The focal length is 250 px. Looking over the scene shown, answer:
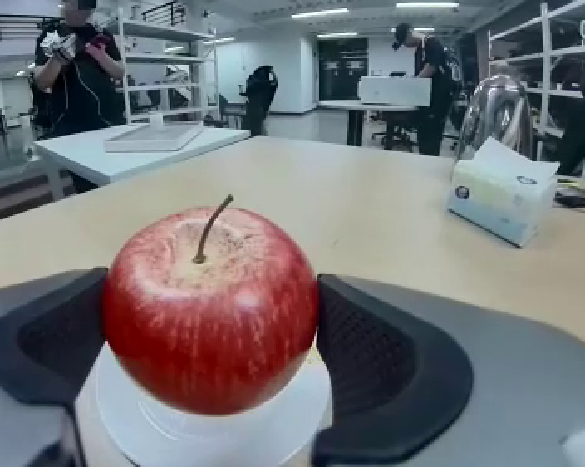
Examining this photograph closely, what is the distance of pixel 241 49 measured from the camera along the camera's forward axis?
4.648 m

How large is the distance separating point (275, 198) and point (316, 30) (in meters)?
6.095

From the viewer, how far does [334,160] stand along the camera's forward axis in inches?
24.05

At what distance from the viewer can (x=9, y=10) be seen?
202.7 cm

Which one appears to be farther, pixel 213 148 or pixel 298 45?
pixel 298 45

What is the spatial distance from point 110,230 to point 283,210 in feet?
0.841

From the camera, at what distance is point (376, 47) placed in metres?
4.709

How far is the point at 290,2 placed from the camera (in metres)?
3.936

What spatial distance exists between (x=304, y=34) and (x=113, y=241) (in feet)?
19.760

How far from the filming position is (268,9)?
13.651 feet

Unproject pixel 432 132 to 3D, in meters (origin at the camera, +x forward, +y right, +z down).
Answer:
(2.205, 1.350, -0.838)

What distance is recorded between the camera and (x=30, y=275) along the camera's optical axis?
19.6cm

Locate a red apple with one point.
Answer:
[208,308]

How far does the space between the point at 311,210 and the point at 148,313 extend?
33.9cm

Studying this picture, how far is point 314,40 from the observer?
481.0 centimetres

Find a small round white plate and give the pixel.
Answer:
[213, 446]

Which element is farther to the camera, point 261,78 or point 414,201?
point 261,78

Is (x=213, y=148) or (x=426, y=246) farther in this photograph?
(x=213, y=148)

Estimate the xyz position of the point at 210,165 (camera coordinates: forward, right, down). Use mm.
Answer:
(550, -189, -155)
